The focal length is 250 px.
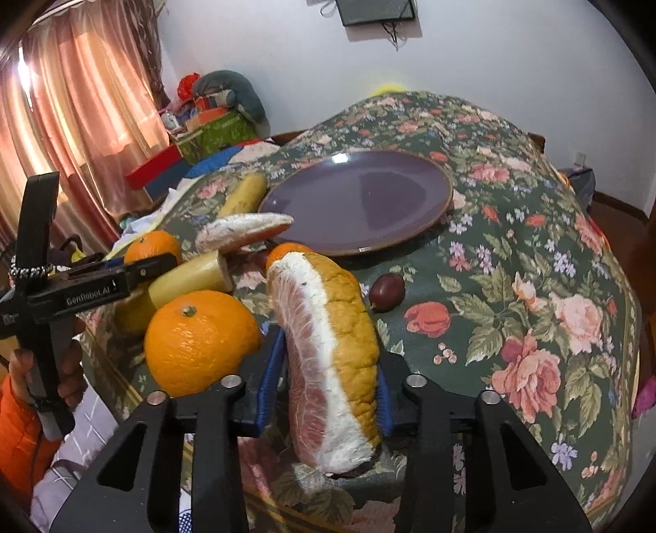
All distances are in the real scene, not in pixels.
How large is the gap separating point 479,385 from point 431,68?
4.951 feet

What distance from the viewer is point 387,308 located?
0.479 feet

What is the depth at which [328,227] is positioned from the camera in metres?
0.228

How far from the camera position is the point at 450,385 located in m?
0.106

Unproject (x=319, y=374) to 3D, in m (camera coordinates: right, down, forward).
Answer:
(0.000, 0.036, 0.084)

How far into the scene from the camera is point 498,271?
15.3 centimetres

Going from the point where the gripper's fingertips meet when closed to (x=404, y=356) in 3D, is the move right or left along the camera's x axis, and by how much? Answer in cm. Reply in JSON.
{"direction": "right", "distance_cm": 4.3}

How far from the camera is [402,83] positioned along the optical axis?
3.512 ft

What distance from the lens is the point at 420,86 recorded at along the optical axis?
3.419 ft

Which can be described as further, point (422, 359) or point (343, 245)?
point (343, 245)

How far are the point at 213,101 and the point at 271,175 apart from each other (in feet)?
5.113

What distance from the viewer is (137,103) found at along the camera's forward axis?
1129 millimetres

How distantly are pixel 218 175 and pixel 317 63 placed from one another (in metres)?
1.315

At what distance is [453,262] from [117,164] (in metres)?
2.007

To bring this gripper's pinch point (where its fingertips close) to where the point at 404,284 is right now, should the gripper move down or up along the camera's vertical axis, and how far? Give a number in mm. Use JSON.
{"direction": "up", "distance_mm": 28}

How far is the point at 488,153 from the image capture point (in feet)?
0.982

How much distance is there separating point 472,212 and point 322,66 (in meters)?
1.513

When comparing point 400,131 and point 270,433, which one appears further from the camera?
point 400,131

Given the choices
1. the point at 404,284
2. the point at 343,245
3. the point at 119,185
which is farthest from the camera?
the point at 119,185

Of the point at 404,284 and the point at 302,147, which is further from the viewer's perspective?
the point at 302,147

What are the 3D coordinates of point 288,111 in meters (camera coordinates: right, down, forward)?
(-0.218, -1.089, 1.466)

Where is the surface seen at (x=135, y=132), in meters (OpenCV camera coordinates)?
(-1.280, -0.966, 1.201)

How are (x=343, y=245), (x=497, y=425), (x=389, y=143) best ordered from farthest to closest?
(x=389, y=143), (x=343, y=245), (x=497, y=425)

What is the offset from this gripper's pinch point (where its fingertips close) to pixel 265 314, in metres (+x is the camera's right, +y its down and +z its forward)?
(-0.038, -0.008, 0.036)

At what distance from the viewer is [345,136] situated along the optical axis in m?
0.455

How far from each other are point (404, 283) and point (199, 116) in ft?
5.551

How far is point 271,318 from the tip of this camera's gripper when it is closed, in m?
0.047
